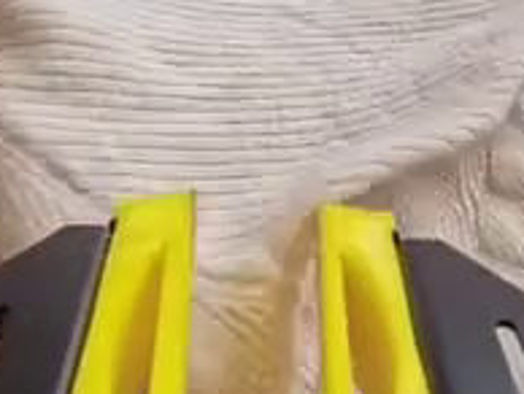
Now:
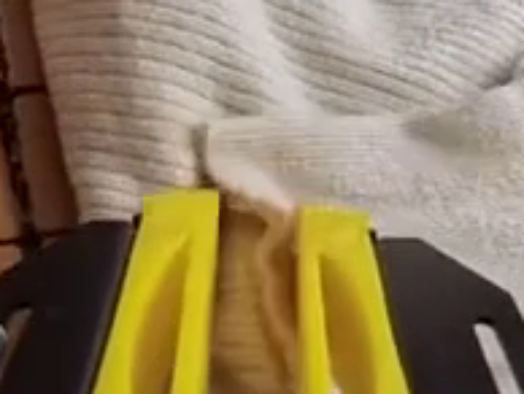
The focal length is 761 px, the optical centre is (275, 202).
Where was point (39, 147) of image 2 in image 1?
out of view
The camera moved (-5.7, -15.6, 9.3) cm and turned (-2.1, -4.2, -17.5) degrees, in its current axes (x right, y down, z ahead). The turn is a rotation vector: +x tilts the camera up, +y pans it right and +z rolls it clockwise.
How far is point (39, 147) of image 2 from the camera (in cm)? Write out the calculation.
Match in image 1: out of view, so can't triangulate
Estimated depth ≈ 24.7 cm
